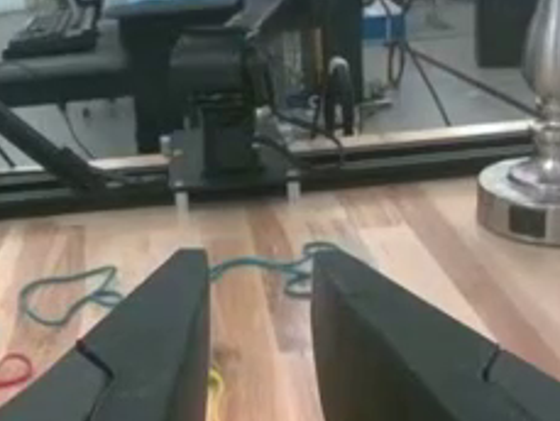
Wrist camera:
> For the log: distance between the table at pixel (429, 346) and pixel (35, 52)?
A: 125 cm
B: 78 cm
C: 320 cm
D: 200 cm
A: 125 cm
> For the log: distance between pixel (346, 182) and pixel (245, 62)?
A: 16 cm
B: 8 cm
A: 16 cm
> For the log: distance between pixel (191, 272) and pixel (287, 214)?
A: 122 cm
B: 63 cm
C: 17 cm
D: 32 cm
B: 63 cm
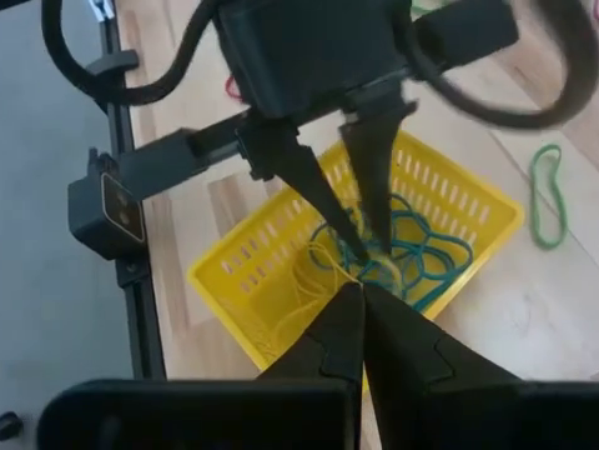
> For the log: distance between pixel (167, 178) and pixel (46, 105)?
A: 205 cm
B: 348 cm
A: 205 cm
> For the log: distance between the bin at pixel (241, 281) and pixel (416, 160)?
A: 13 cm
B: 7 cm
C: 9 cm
A: 13 cm
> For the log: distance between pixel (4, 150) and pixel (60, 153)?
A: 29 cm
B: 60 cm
A: 29 cm
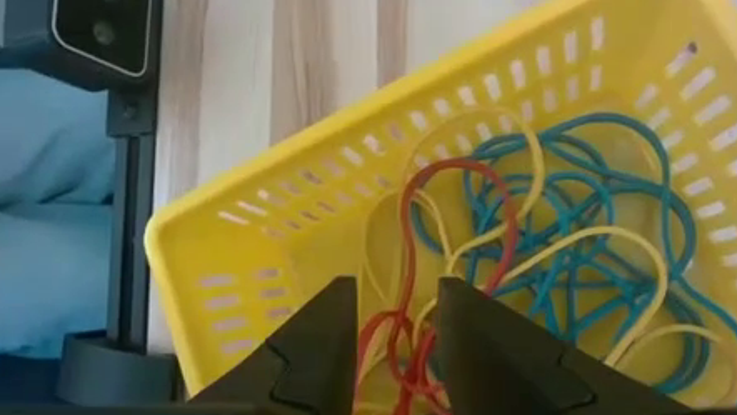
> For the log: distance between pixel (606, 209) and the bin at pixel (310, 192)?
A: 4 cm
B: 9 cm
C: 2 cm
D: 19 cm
B: 9 cm
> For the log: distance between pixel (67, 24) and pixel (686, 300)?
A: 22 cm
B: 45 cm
A: 22 cm
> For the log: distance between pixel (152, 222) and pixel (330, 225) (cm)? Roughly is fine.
6 cm.
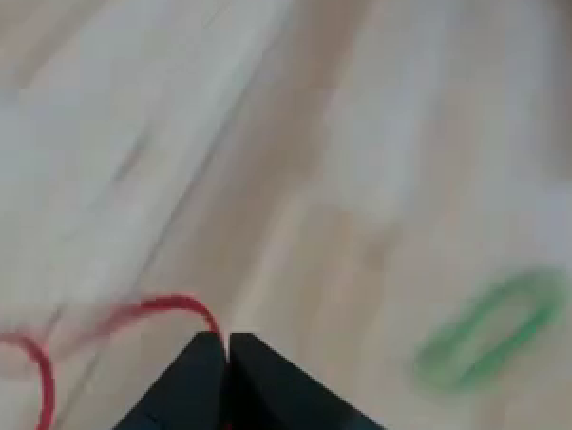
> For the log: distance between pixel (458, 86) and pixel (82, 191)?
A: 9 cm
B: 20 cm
B: 20 cm
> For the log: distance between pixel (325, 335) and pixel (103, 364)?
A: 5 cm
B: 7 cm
B: 7 cm
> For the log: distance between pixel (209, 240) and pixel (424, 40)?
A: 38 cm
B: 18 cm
B: 18 cm
